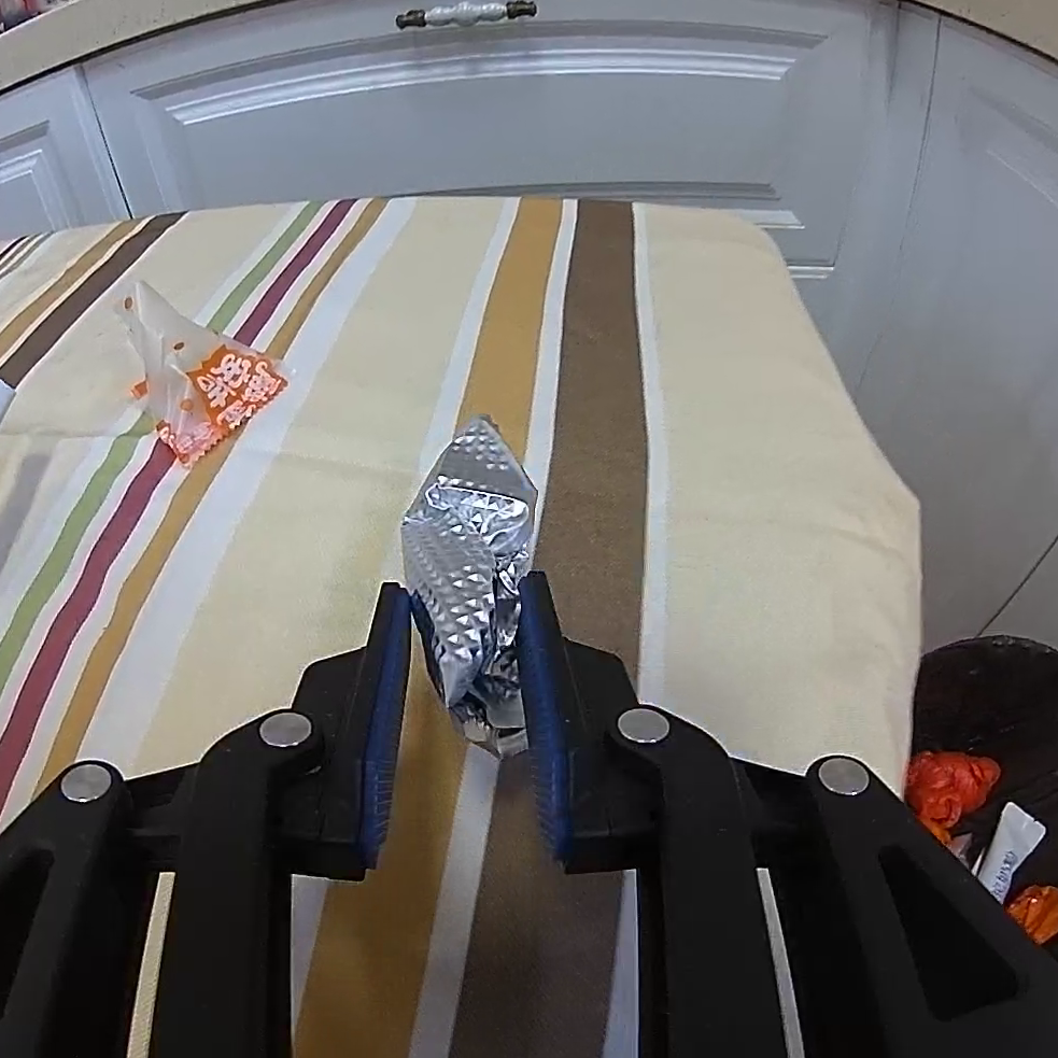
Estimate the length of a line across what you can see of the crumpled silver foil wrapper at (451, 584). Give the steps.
True size ≈ 2.2 cm
Opposite edges: (404, 582), (519, 587)
Apparent size = √((519 - 404)² + (587 - 582)²) = 115 px
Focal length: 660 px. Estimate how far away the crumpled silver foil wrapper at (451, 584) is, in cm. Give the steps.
Depth = focal length × true size / apparent size = 660 × 2.2 / 115 = 12.6 cm
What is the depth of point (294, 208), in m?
0.376
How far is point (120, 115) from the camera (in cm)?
55.1
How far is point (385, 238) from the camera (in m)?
0.329
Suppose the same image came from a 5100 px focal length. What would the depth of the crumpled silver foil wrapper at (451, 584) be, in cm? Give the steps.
Depth = focal length × true size / apparent size = 5100 × 2.2 / 115 = 97.6 cm
